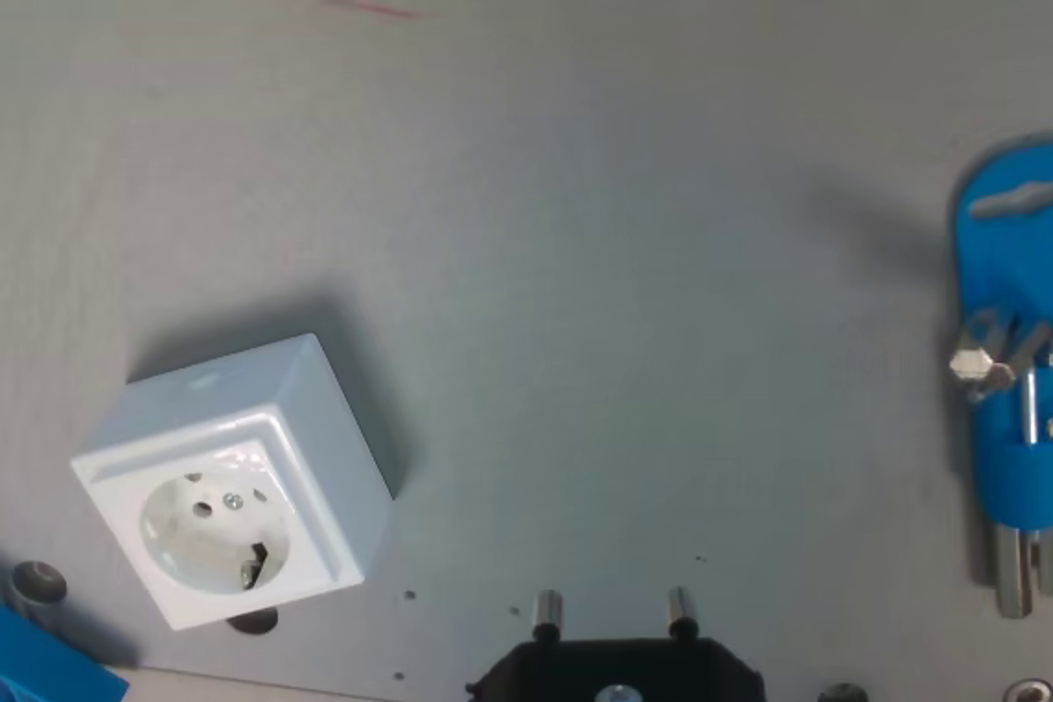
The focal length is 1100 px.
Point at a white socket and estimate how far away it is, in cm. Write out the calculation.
Position in the image: (231, 474)
Edges: (108, 522), (366, 449)
Size in pixels = √((366 - 108)² + (522 - 449)²) = 268 px
Physical size ≈ 7.6 cm
Distance from the camera = focal length × physical size / size in pixels = 1100 × 7.6 / 268 = 31.2 cm
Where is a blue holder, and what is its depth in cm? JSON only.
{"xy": [1044, 262], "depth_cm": 31.7}
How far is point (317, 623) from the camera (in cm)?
38.6
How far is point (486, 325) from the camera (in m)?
0.331
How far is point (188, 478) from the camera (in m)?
0.303
